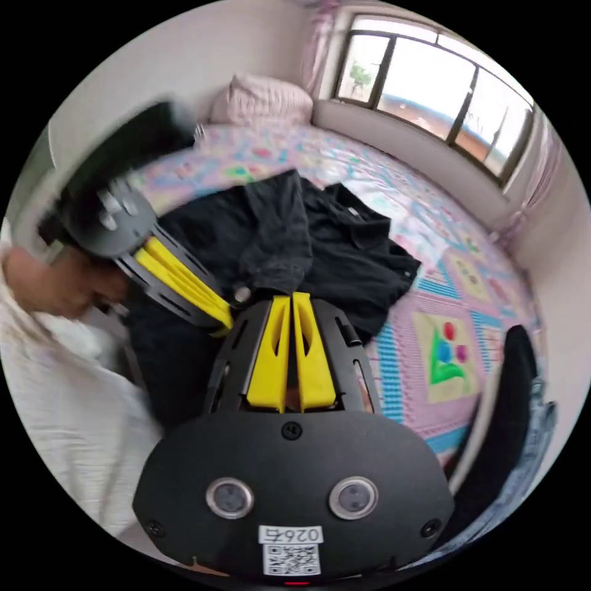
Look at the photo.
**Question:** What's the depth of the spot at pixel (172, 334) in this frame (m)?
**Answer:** 0.271 m.

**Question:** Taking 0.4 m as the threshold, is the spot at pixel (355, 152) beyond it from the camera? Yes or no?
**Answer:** Yes.

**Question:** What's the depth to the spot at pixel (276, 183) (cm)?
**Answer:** 50.0 cm.

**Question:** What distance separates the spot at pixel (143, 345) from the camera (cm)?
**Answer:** 24.8 cm.

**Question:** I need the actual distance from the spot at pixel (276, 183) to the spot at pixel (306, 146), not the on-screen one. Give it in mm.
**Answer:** 779 mm.

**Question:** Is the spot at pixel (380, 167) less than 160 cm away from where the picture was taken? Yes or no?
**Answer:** Yes.

